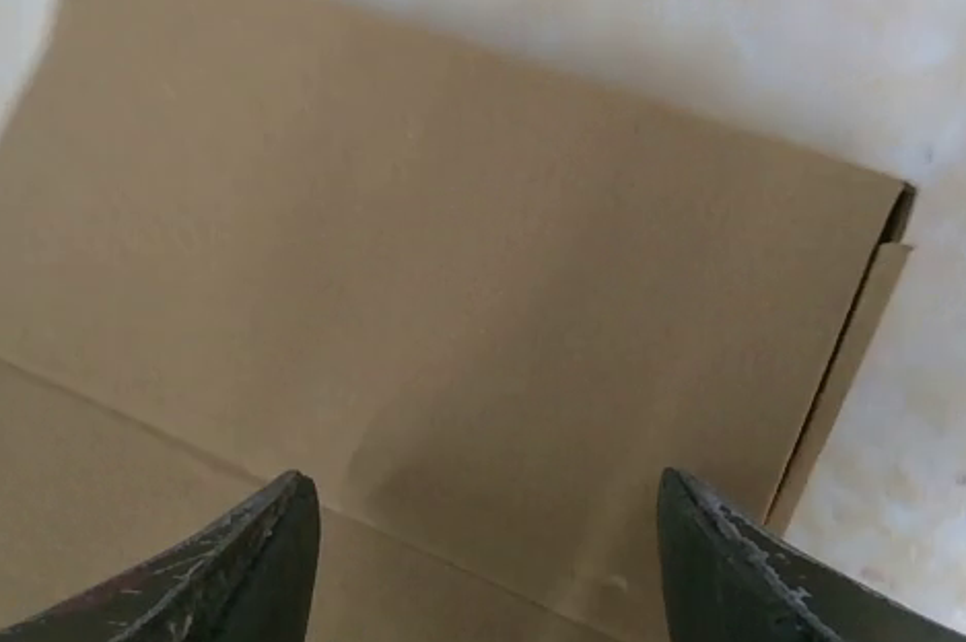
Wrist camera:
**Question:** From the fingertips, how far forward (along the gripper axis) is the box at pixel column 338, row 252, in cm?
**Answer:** 5.2 centimetres

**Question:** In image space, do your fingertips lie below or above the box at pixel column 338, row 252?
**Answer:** Below

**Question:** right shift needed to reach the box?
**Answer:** Nope

